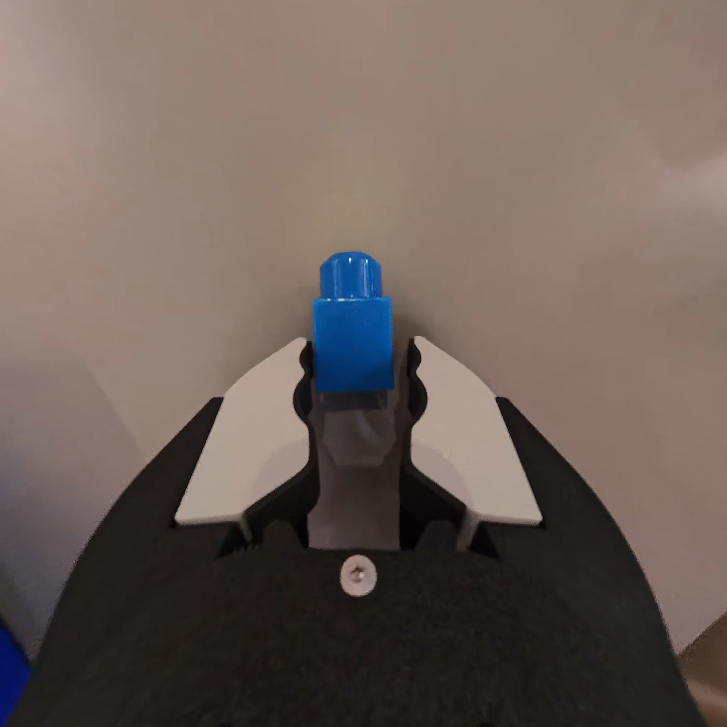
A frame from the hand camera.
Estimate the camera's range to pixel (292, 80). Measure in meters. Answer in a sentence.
The distance between the lens and pixel (292, 80) is 0.146 meters.
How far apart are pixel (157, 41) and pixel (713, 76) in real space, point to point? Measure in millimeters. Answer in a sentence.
The 3D distance between pixel (157, 41) and pixel (713, 76) comes to 274 millimeters.
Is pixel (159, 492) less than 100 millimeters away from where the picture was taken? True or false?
true
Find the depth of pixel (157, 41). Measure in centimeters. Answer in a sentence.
In this image, the depth of pixel (157, 41) is roughly 14.3 centimeters.
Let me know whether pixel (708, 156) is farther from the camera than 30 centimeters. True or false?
false
